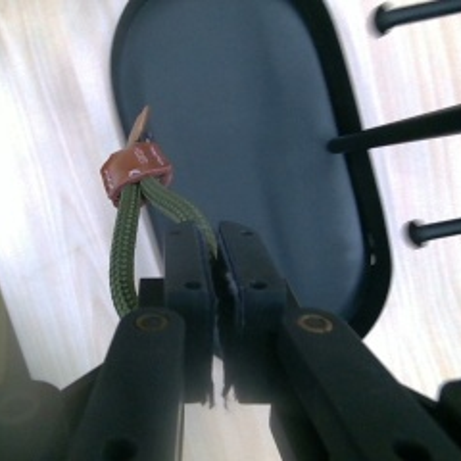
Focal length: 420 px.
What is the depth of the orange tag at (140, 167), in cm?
16.2
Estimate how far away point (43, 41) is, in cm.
30.0
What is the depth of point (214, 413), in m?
0.348
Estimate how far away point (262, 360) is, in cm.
7.9
